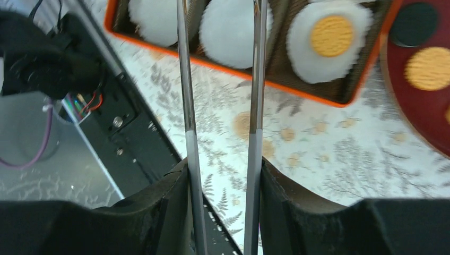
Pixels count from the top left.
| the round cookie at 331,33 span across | 5 cm |
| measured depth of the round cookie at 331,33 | 27 cm |
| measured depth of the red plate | 27 cm |
